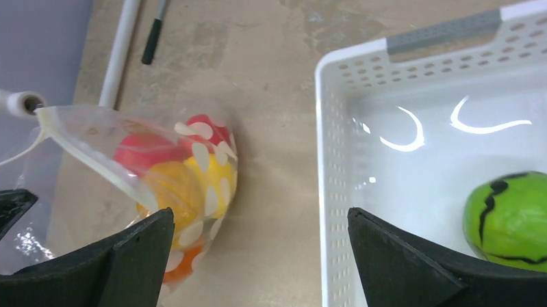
### What is the depth gap between the gripper fingertips and the green striped fruit located at (x=505, y=223), along the approach direction only? Give it in cm. A rough figure will do. Format: JSON
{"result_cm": 3}

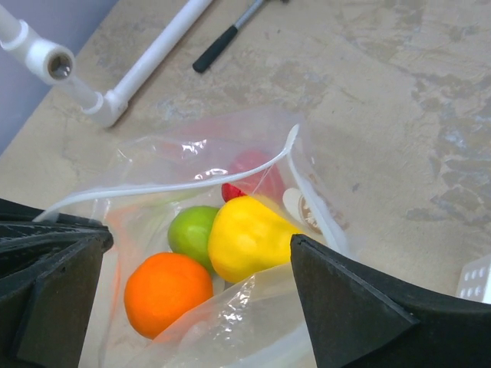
### What is the depth gap between the gripper fingertips and the white basket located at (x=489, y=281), along the approach direction only? Give it in cm. A rough figure will do. Format: JSON
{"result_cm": 2}

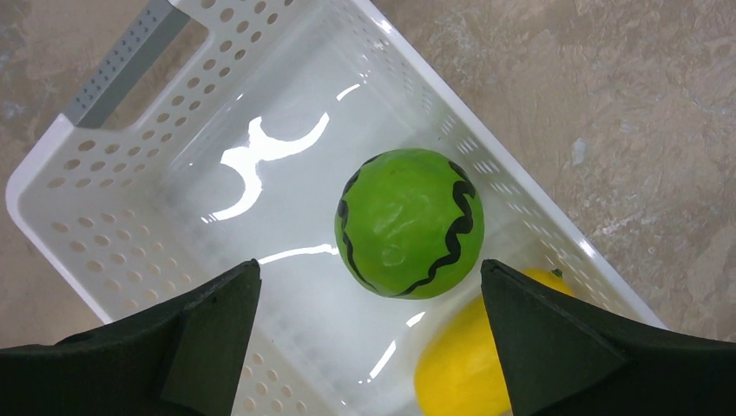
### What is the depth gap between the gripper fingertips and the green striped fruit, along the approach direction only? Give it in cm. A rough figure will do. Format: JSON
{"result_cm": 4}

